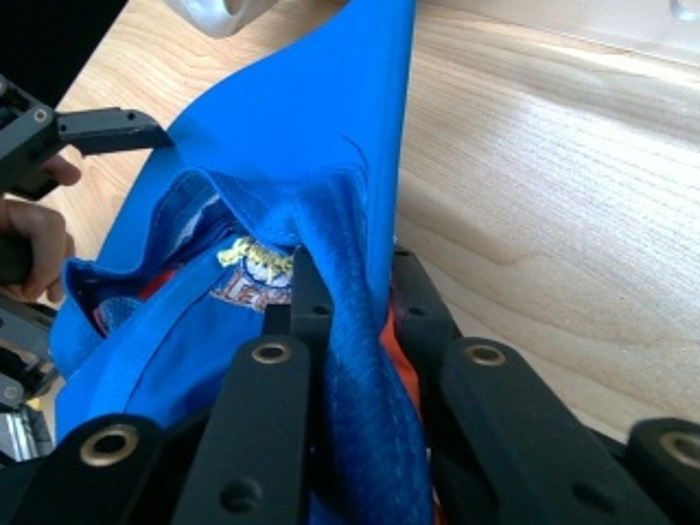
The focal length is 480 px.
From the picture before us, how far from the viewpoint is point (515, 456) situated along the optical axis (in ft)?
0.178

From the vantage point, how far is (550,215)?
19.4cm

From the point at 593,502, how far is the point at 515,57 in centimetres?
21.6

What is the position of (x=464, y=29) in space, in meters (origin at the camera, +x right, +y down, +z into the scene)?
(0.057, -0.117, 0.242)

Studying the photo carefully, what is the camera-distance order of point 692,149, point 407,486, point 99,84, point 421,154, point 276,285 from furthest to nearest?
point 99,84, point 421,154, point 692,149, point 276,285, point 407,486

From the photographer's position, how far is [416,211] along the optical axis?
0.224 meters

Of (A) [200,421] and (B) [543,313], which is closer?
(A) [200,421]

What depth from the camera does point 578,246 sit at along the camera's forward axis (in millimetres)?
185

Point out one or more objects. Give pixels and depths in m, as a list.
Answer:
- blue cap [309, 141]: 0.154 m

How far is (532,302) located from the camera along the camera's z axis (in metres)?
0.187

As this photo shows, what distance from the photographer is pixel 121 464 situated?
0.052 metres

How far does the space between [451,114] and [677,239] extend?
107 millimetres

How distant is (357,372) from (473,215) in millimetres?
150

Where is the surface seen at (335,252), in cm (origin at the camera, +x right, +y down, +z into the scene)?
(-0.3, -0.2, 9.5)

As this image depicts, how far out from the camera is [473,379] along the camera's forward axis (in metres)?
0.069

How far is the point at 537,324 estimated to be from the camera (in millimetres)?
184

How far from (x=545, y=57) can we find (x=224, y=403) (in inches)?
8.48

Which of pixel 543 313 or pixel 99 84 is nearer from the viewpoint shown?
pixel 543 313
